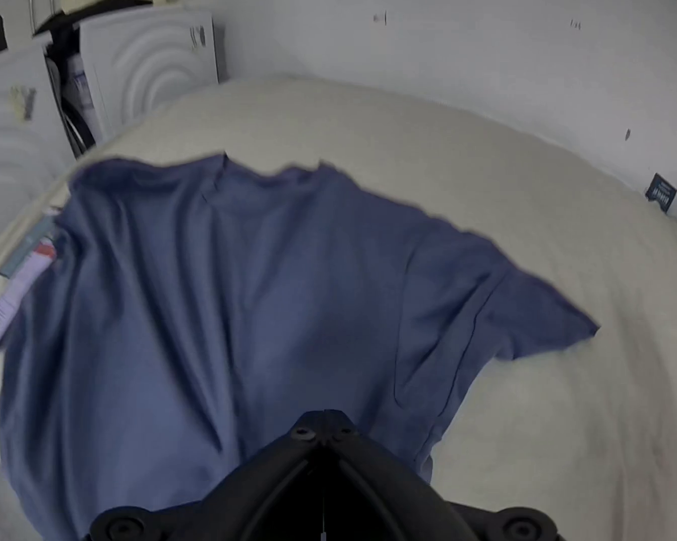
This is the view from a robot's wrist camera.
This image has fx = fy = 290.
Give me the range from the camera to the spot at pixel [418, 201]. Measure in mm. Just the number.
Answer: 274
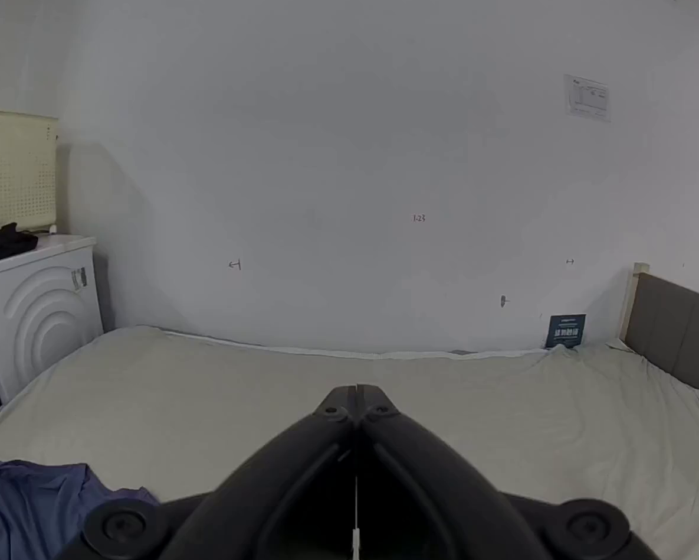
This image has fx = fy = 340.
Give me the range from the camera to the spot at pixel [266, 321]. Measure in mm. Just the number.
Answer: 1221
